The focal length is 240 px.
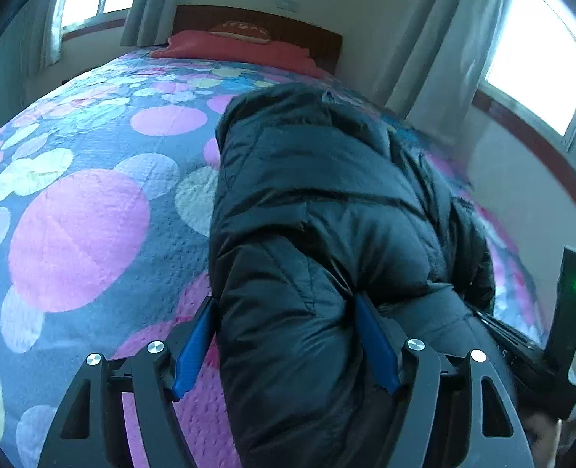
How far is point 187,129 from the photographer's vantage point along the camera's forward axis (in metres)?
0.300

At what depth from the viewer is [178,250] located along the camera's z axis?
16.6cm

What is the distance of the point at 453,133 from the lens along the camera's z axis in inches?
23.31

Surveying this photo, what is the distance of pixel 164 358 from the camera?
6.2cm

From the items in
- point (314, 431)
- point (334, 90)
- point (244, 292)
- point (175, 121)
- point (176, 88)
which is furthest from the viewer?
point (334, 90)

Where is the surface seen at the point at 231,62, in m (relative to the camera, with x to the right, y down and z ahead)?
(-0.267, -0.824, 0.877)

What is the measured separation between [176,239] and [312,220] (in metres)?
0.117

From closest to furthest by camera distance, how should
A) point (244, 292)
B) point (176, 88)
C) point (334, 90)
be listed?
point (244, 292), point (176, 88), point (334, 90)

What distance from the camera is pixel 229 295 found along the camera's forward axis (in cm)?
10.3

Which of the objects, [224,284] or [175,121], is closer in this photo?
[224,284]

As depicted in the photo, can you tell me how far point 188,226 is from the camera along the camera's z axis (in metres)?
0.183

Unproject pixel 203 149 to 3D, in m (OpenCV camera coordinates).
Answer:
(-0.107, -0.108, 0.270)

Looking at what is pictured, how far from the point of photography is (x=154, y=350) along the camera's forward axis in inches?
2.53

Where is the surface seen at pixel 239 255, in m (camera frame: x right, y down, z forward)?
(-0.022, 0.010, 0.107)

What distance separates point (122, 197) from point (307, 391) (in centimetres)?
21.8

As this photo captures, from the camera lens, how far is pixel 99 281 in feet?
0.406

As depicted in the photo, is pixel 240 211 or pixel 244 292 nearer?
pixel 244 292

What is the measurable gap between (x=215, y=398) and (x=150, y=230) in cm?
13.6

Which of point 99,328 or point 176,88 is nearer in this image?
point 99,328

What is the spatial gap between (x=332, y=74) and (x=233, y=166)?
70.04 inches

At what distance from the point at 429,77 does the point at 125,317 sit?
3.081 feet

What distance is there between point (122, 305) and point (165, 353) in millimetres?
89

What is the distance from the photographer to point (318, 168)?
131 mm
